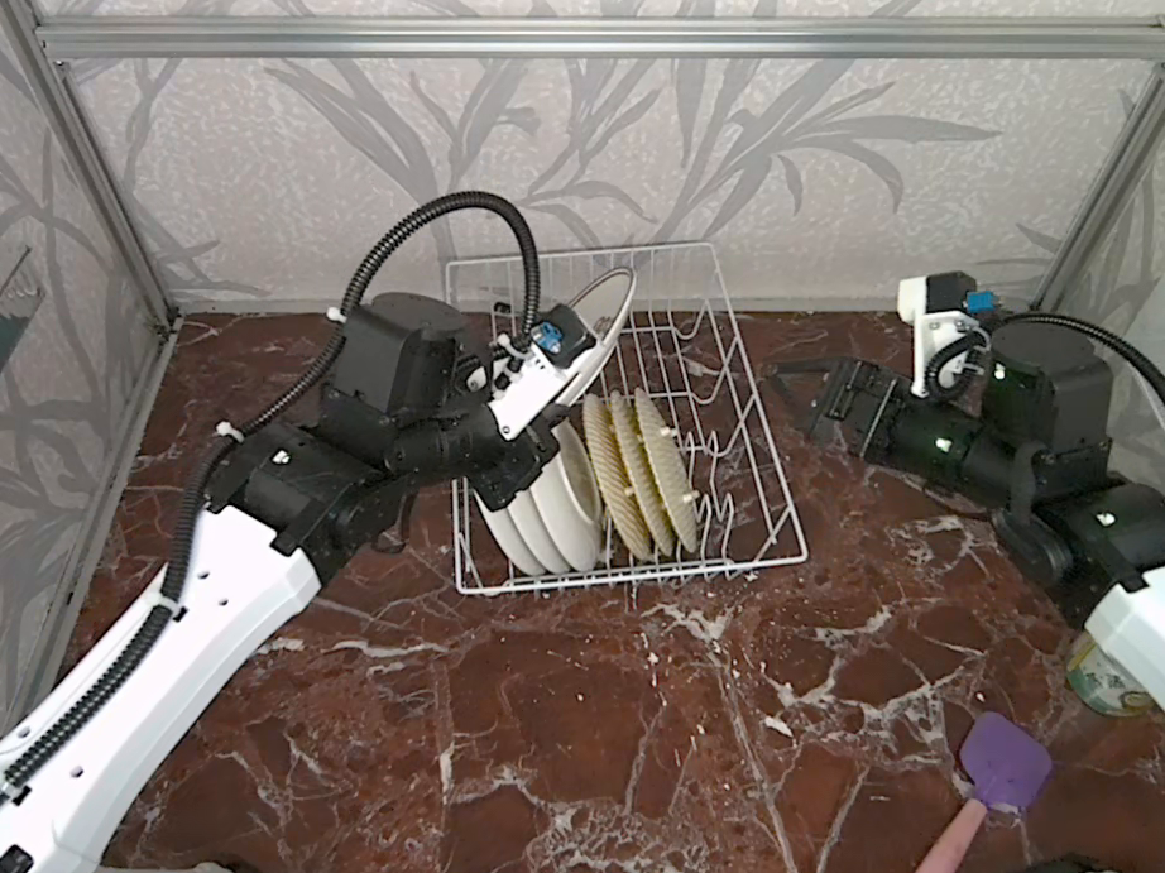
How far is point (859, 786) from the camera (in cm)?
85.1
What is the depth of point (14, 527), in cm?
96.3
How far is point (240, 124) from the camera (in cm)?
106.3
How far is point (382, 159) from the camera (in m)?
1.109
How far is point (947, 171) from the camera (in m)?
1.130
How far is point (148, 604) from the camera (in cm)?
45.9
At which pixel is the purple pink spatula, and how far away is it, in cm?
(1001, 764), 83.8 cm
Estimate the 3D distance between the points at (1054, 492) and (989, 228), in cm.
72.2
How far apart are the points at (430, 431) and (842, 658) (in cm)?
55.6
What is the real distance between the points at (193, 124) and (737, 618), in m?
0.813
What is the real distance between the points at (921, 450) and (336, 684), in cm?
59.6
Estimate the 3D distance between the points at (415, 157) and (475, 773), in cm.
68.4
